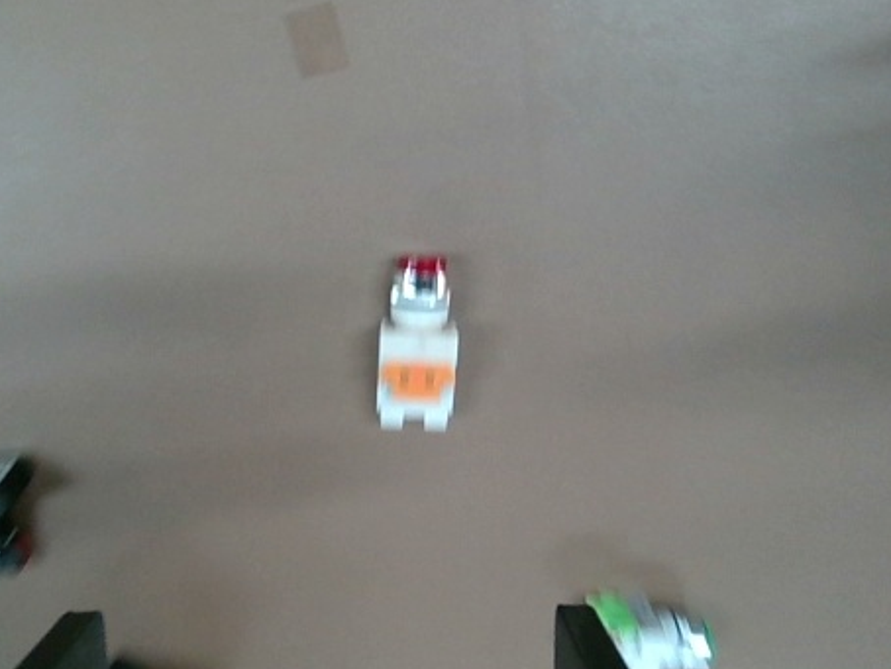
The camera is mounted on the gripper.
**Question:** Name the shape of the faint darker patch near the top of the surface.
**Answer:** Roughly rectangular

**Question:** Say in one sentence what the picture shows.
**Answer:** The picture shows a blurry view from above a gripper of a few small, toy-like objects spread out on a plain brownish surface.

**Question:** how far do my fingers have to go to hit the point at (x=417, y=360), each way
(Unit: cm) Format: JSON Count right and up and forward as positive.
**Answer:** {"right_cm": 2.6, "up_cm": 3.5, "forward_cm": 19.8}

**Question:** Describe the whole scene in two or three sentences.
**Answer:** A small white toy-like object with an orange patch and a red top sits near the middle of a plain brownish-grey surface. A green and white object is partly in view at the bottom right, and a dark object is cut off at the left edge. Black gripper fingers show along the bottom, and the image is somewhat blurry.

